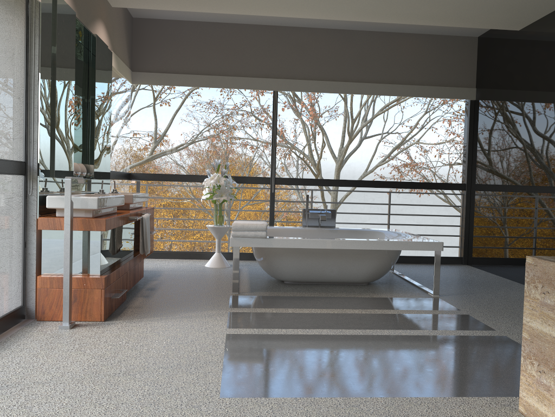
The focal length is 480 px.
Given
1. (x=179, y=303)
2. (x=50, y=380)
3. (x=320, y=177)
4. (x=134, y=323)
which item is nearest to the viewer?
(x=50, y=380)

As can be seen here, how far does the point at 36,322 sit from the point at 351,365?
2.12 metres

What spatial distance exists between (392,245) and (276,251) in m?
1.07

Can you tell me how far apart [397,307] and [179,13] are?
4.21 meters

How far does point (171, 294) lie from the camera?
4206mm

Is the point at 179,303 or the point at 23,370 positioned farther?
the point at 179,303

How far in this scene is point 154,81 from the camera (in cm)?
599

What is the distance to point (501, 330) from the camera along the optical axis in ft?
11.2

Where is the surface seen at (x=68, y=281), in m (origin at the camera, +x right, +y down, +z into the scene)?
(-1.36, 0.51, 3.14)

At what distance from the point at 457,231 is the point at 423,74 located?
3.21m

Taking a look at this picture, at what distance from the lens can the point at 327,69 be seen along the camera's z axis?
6162 mm

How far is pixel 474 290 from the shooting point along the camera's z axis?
474 cm

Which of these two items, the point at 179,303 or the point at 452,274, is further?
the point at 452,274

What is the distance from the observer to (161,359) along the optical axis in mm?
2637

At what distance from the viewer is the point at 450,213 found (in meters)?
8.26

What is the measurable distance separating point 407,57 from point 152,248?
157 inches

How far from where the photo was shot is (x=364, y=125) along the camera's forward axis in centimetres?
1896

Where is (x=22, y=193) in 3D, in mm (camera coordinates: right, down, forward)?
(-2715, -108, 5116)

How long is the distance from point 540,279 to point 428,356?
102 cm

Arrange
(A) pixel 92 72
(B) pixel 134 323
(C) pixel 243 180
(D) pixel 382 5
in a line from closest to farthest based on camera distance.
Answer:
(B) pixel 134 323
(A) pixel 92 72
(D) pixel 382 5
(C) pixel 243 180

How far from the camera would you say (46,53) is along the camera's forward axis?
11.0 feet

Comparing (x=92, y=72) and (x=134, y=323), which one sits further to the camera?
(x=92, y=72)

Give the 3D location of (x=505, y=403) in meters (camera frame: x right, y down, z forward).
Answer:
(1.05, 0.92, 2.22)
